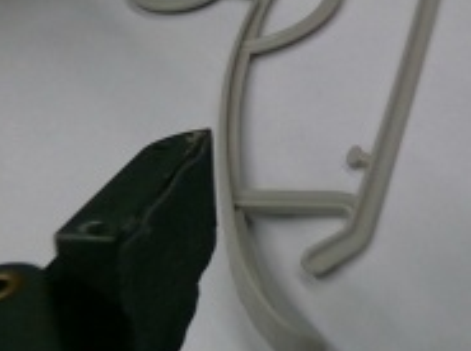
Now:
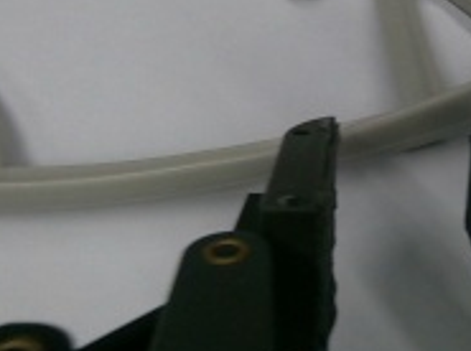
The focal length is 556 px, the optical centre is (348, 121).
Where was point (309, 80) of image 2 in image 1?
[421, 226]
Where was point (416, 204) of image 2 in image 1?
out of view
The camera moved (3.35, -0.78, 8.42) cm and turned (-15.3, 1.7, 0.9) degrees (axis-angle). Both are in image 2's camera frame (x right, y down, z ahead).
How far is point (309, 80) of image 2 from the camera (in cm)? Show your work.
Same point in image 1: (421, 226)
Lens distortion: small
With the camera's turn undone = (421, 226) rotated by (15.3, -1.7, -0.9) degrees = (404, 75)
Disparity in x = 404 - 309 = 95 px
Pixels from centre = 404 - 348 = 56 px
Depth = (focal length × move right - pixels from centre × move ahead) / disparity = (556 × 3.35 - 56 × 8.42) / 95 = (1862.6 - 471.52) / 95 = 1391.08 / 95 = 14.6 cm
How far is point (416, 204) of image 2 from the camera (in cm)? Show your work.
Same point in image 1: out of view, so can't triangulate
Estimated depth ≈ 13.2 cm
